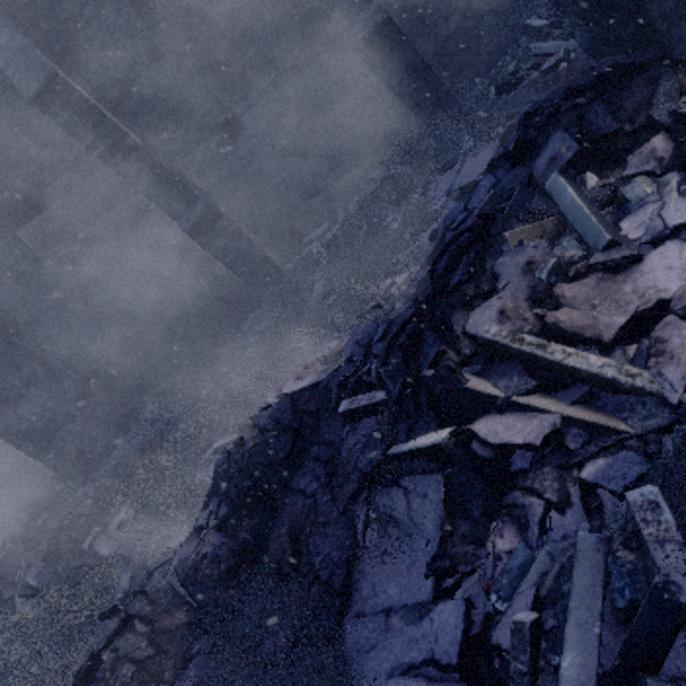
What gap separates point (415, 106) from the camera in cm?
1084

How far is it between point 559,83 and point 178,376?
29.2ft

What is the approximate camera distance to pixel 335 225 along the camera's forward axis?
466 inches

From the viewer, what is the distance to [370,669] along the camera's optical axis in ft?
15.1

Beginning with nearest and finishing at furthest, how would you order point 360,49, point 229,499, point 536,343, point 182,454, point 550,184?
point 536,343 < point 550,184 < point 229,499 < point 182,454 < point 360,49

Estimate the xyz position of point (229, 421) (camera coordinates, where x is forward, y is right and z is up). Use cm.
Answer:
(909, -159, -112)

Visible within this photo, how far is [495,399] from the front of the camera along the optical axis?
5.01 meters

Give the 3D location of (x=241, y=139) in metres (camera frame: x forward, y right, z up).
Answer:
(11.70, -1.84, 3.76)

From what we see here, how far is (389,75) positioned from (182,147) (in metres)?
3.95

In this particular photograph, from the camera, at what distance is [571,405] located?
4.65 meters

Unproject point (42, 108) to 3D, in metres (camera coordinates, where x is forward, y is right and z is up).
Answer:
(9.85, -4.55, 3.58)

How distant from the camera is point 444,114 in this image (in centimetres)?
989

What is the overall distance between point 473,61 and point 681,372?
9722 mm

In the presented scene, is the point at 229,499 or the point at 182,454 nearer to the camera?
the point at 229,499

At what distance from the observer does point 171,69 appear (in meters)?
11.0

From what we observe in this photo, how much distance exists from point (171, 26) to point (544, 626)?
36.5ft

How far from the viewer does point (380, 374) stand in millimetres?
6320

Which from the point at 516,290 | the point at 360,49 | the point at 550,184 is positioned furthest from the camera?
the point at 360,49

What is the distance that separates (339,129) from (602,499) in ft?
31.4

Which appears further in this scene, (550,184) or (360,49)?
(360,49)

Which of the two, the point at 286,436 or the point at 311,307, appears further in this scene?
the point at 311,307

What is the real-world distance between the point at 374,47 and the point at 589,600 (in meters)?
9.31

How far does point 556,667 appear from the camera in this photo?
3.76 meters
